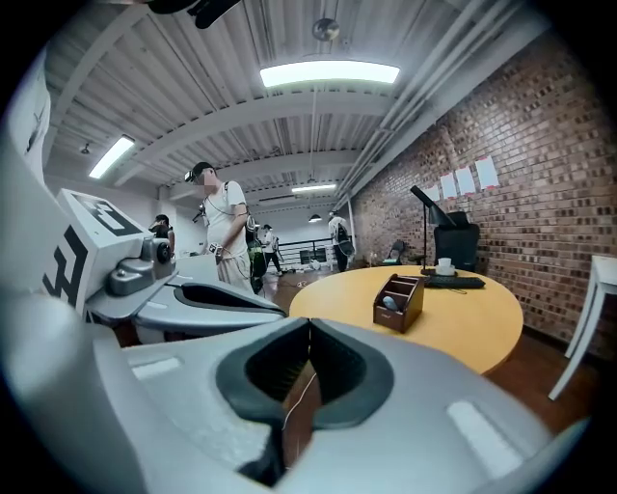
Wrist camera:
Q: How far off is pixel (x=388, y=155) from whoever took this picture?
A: Looks like 244.3 centimeters.
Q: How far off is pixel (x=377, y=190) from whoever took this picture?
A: Looks like 323.2 centimeters.
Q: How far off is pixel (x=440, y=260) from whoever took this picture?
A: Looks like 66.9 centimeters.
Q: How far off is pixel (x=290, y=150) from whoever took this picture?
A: Looks like 282.7 centimeters.
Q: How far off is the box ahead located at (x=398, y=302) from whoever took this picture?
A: Looks like 37.4 centimeters.
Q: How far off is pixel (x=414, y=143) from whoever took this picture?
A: Looks like 171.7 centimeters.
